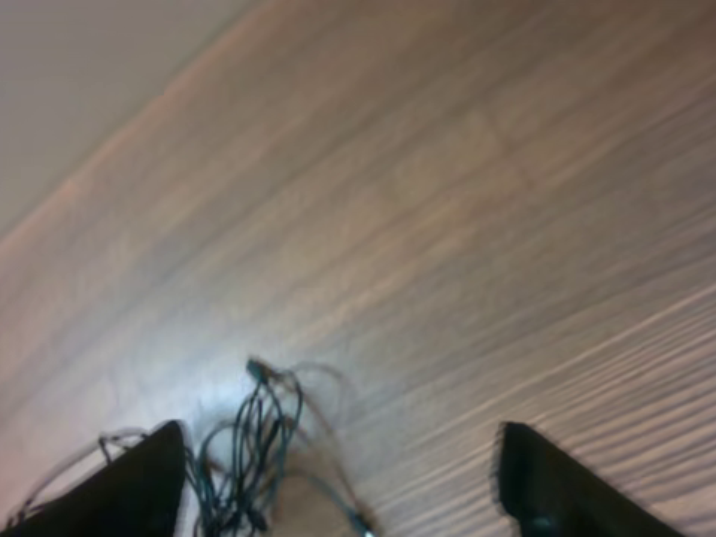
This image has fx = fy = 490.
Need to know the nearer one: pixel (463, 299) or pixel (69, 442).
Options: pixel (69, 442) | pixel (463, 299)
pixel (463, 299)
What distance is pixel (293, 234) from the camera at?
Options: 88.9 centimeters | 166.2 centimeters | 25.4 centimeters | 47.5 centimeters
47.5 centimeters
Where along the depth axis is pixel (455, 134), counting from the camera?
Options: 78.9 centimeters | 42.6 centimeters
42.6 centimeters
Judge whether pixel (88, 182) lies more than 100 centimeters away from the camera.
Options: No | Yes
No
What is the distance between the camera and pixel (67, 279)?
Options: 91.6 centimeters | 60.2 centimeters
60.2 centimeters
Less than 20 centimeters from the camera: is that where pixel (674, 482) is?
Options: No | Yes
No
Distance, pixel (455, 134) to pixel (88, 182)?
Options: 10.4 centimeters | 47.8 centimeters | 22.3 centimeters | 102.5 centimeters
47.8 centimeters
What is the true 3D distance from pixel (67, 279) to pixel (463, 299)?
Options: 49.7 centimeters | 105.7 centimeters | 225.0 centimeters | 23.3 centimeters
49.7 centimeters
